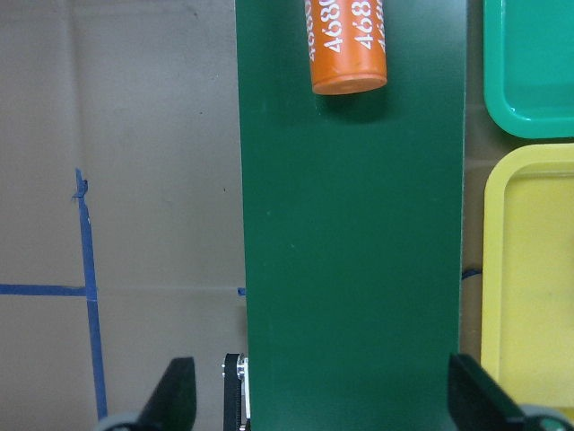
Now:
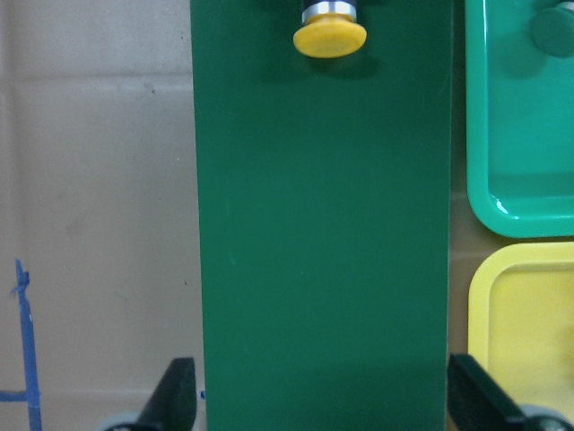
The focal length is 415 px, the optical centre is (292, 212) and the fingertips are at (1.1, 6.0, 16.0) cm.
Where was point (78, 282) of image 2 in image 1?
[129, 189]
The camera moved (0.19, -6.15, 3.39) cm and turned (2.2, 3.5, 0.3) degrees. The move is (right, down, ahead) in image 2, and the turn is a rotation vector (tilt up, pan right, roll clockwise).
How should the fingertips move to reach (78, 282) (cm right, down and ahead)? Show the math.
In image 1: (129, 189)
Lens distortion: small
With the camera's turn undone = (129, 189) rotated by (-2.2, -3.5, -0.3) degrees = (99, 206)
Disparity in y = 206 - 282 = -76 px
Pixels from centre = 206 - 212 = -6 px
Depth = (focal length · move down - pixels from centre · move ahead) / disparity = (415 · (-6.15) - (-6) · 3.39) / (-76) = (-2552.25 - (-20.34)) / (-76) = -2531.91 / (-76) = 33.3 cm
Right of the camera = (x - centre x) · depth / focal length = (78 - 292) · 33.3 / 415 = -17.2 cm
Down from the camera = (y - centre y) · depth / focal length = (282 - 212) · 33.3 / 415 = 5.6 cm
Offset = (right, down, depth) - fingertips = (-17.2, 5.6, 33.3) - (1.1, 6.0, 16.0) = (-18.3, -0.4, 17.3) cm
Would the fingertips close on that exact spot? no
